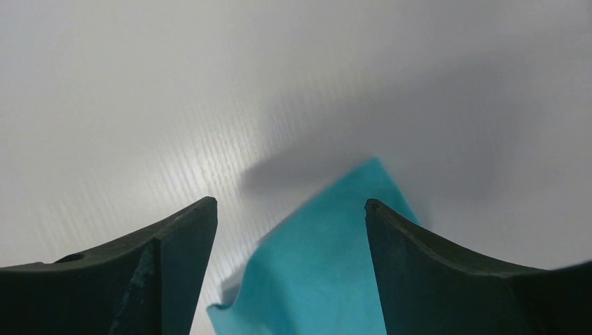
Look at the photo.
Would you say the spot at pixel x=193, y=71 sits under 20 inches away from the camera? Yes.
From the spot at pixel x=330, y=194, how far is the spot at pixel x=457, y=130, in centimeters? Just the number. 7.3
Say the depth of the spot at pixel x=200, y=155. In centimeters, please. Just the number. 17.1
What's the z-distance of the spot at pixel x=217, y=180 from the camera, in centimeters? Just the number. 17.3
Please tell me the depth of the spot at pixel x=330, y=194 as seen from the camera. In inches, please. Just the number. 6.6
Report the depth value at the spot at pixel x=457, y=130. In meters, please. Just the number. 0.155
